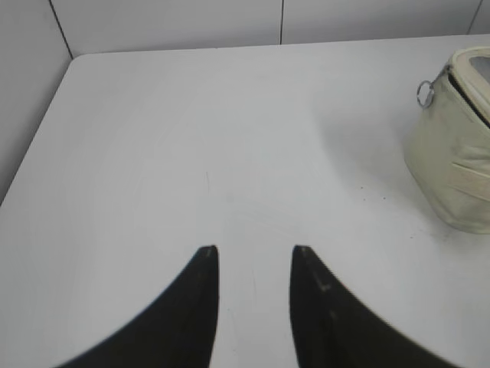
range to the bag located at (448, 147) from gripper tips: 35cm.
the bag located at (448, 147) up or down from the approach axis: Down.
